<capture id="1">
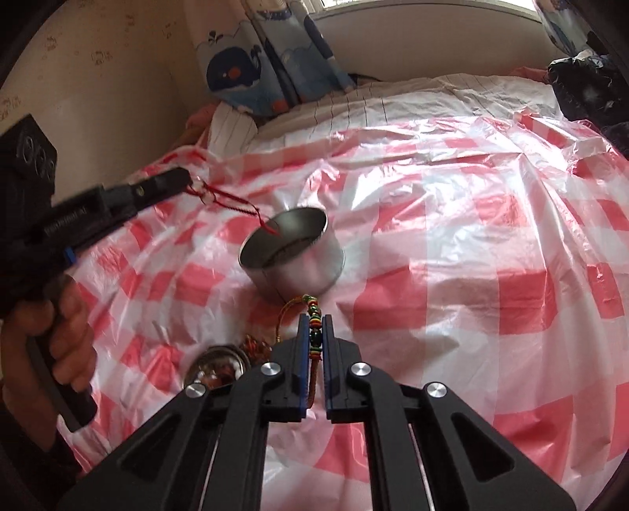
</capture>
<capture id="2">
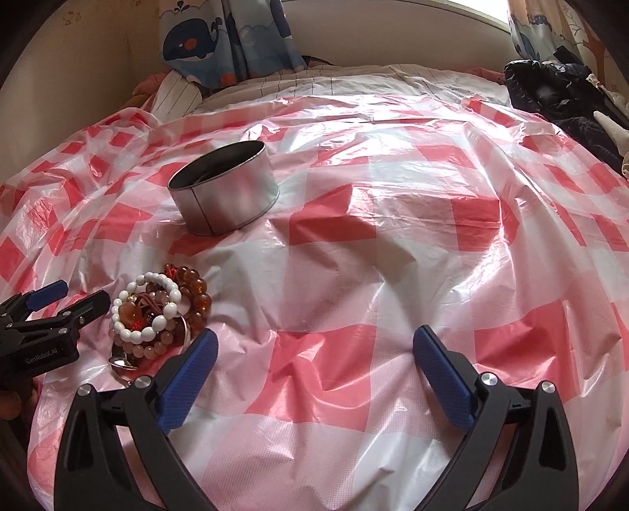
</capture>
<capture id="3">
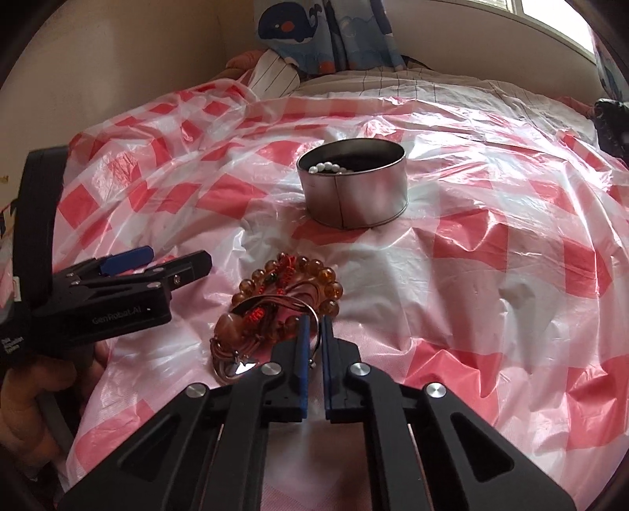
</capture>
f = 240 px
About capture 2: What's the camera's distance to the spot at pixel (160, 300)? 13.4 cm
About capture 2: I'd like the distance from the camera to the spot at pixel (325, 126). 31.1 cm
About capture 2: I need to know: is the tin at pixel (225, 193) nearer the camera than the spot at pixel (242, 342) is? no
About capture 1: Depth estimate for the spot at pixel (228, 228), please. 33.6 cm
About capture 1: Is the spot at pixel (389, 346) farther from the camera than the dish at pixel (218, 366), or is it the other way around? the dish at pixel (218, 366)
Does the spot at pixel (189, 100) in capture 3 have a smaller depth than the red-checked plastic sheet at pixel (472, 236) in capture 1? no
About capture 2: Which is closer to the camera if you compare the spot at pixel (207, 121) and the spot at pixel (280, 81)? the spot at pixel (207, 121)
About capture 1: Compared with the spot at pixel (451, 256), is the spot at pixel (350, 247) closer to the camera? no
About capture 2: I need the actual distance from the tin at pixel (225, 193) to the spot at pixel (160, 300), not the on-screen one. 9.2 cm
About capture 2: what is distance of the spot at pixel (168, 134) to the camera 43.9 cm
